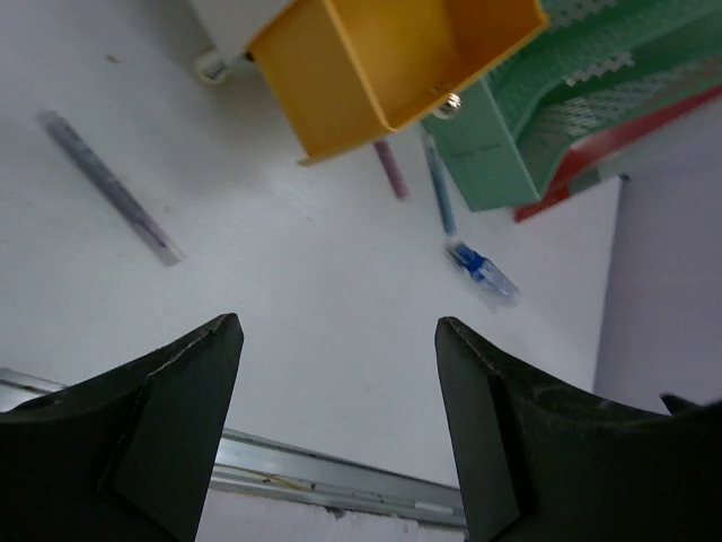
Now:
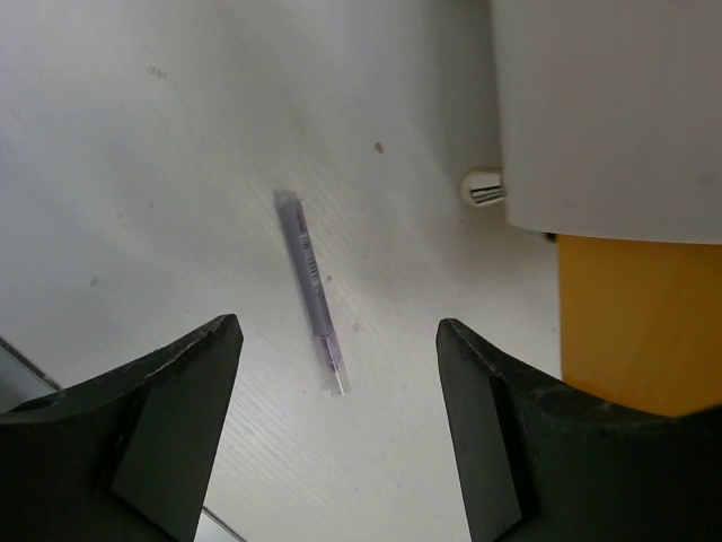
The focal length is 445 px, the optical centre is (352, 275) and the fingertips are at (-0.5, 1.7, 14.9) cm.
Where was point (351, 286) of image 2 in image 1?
[147, 178]
